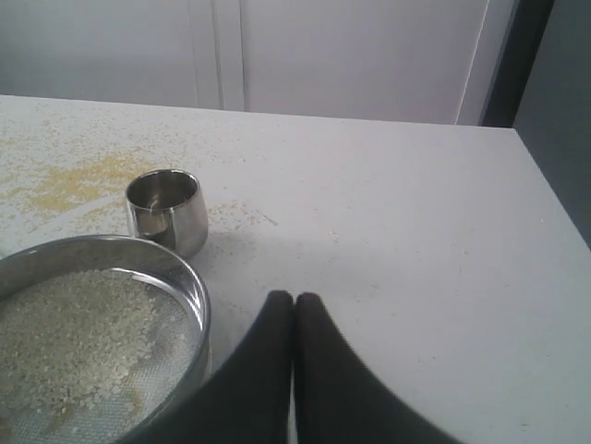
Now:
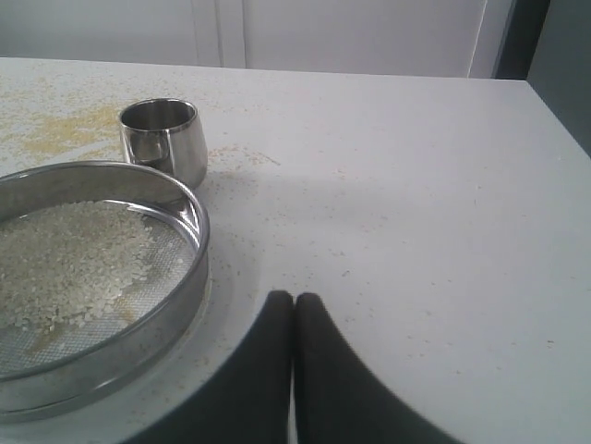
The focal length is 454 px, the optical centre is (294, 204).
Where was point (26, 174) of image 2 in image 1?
[35, 249]
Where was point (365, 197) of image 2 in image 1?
[357, 263]
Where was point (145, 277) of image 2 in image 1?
[150, 354]
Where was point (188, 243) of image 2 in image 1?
[190, 317]
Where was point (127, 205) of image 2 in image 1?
[132, 274]
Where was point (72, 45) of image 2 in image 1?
[72, 71]
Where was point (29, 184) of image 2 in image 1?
[38, 258]
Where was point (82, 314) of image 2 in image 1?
[92, 395]
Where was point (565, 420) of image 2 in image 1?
out of view
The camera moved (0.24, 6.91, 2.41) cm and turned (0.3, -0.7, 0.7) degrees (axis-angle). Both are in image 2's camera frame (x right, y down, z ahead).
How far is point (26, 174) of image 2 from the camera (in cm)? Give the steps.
Match in image 1: (35, 249)
Lens distortion: small
With the camera's turn undone = (35, 249) rotated by (-0.3, 0.7, -0.7) degrees = (43, 254)
Shift in y = 254 - 174 = 80 px
Pixels from centre = 254 - 204 = 50 px
Depth = (focal length × move down - pixels from centre × move ahead) / shift = (454 × 6.91 - 50 × 2.41) / 80 = (3137.14 - 120.5) / 80 = 3016.64 / 80 = 37.7 cm
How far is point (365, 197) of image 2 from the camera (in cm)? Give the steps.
Match in image 1: (357, 263)
Lens distortion: small
With the camera's turn undone = (357, 263) rotated by (-0.3, 0.7, -0.7) degrees = (363, 265)
Shift in y = 265 - 197 = 68 px
Pixels from centre = 265 - 204 = 61 px
Depth = (focal length × move down - pixels from centre × move ahead) / shift = (454 × 6.91 - 61 × 2.41) / 68 = (3137.14 - 147.01) / 68 = 2990.13 / 68 = 44.0 cm
